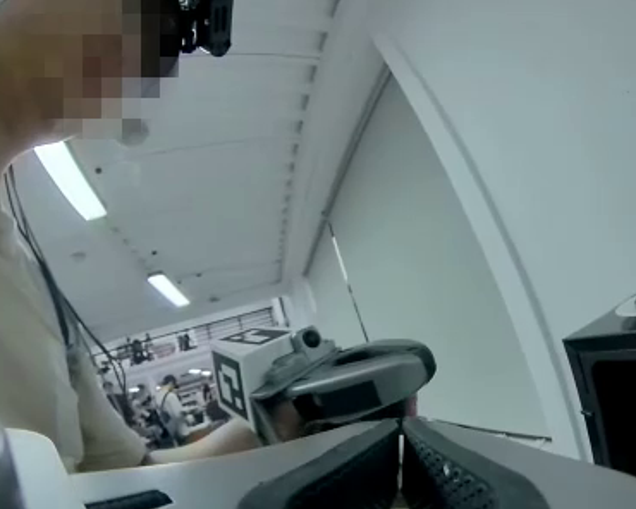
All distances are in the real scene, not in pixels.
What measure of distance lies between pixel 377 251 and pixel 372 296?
1.299 feet

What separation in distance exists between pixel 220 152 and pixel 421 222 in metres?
1.755

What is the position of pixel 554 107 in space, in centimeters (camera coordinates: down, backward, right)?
(-40.6, -44.2, 54.4)

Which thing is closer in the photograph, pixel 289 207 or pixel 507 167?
pixel 507 167

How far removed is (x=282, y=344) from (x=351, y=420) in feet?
0.287

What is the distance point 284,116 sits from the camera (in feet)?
6.690

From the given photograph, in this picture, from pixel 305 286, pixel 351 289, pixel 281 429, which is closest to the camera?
pixel 281 429

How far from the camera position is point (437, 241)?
1.196m

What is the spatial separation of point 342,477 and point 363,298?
216.2 centimetres

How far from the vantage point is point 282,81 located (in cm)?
175.9

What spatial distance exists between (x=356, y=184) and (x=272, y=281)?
125.07 inches

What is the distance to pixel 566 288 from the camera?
462 mm

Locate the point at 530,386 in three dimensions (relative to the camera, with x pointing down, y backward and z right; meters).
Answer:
(0.516, -0.709, 0.821)

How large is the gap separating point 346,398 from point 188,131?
226.8 centimetres

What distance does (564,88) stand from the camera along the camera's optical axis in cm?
40.4

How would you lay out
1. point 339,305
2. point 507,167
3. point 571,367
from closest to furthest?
point 571,367 → point 507,167 → point 339,305

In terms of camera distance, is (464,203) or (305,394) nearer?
(305,394)

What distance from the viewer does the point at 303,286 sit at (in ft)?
13.908

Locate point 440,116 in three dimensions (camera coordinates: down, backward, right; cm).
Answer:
(-52.2, -83.4, 41.0)

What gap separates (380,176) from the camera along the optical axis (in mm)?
1658

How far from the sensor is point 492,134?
646 millimetres

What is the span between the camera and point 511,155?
1.949ft

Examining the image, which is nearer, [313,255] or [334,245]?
[334,245]
